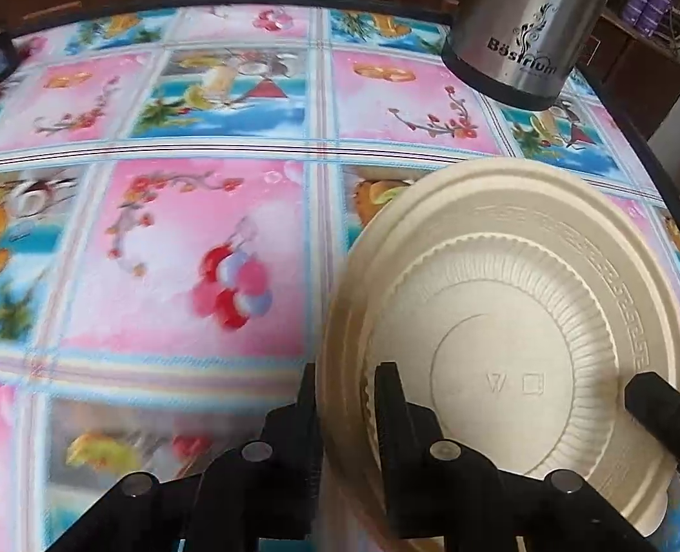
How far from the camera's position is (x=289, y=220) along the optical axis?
0.686 ft

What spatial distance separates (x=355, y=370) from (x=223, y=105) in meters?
0.226

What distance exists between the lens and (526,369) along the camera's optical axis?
0.477 ft

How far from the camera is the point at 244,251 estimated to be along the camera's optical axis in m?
0.196

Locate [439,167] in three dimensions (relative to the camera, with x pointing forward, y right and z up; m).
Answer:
(0.248, 0.064, 0.071)

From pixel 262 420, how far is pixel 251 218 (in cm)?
10.5

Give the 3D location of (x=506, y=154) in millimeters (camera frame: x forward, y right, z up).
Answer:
(268, 123, 90)

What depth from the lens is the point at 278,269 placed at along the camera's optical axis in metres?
0.193

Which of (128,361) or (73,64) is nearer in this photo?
(128,361)

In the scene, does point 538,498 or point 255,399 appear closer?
point 538,498

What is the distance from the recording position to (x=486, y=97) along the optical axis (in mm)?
309

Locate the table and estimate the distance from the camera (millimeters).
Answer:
(124, 249), 187 millimeters

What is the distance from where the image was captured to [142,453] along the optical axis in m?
0.140

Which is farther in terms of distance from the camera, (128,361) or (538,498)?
(128,361)

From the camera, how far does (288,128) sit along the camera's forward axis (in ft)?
0.815

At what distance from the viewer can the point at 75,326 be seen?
0.531ft

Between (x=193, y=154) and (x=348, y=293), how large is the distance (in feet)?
0.545

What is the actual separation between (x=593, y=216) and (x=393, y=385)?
11.3 cm
